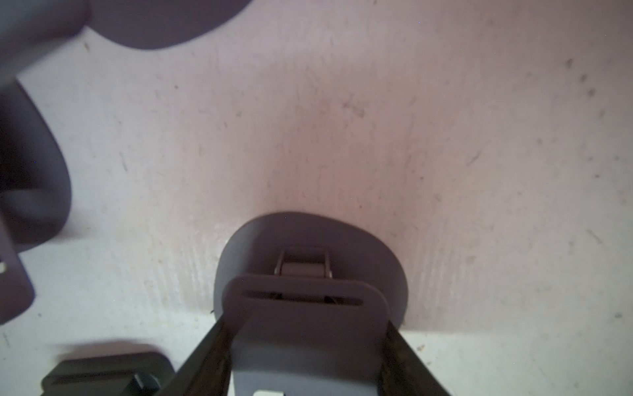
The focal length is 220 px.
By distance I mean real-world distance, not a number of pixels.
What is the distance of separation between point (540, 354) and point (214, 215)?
15.5 centimetres

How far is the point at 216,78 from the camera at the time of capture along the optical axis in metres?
0.076

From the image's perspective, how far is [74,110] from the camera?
83 millimetres

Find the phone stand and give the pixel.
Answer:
(308, 346)

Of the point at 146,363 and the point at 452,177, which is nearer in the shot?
the point at 452,177

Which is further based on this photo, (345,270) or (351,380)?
(345,270)

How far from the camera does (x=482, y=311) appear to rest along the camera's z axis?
3.75 inches

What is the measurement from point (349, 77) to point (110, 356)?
0.569 feet

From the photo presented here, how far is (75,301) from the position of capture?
0.362 ft

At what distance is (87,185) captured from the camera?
0.091 metres

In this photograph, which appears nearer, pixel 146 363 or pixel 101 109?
pixel 101 109

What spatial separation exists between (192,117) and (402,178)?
3.13 inches

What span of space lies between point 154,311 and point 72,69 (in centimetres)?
9.9

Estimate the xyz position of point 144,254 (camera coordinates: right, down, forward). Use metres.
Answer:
(-0.072, 0.024, 0.099)

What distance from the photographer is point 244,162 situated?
8.4 centimetres

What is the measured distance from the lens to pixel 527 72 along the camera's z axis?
0.069 metres

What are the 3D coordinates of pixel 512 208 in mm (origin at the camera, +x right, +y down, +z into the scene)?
(77, 4, 82)

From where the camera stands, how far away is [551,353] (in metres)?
0.099
